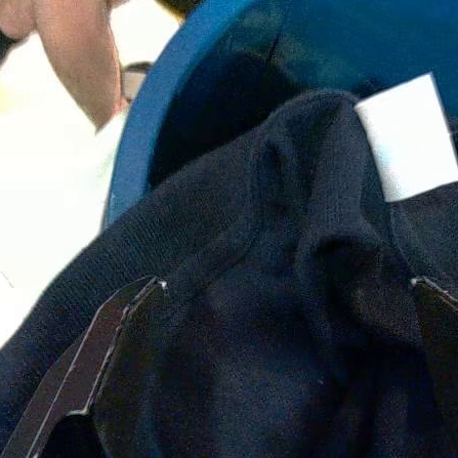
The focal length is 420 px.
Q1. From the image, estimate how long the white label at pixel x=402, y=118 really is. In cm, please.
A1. close to 3.5 centimeters

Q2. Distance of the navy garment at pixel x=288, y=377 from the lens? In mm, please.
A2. About 129 millimeters from the camera.

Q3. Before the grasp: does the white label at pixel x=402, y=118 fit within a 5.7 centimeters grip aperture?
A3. yes

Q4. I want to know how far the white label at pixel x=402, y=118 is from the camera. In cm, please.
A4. Roughly 13.4 centimeters from the viewpoint.

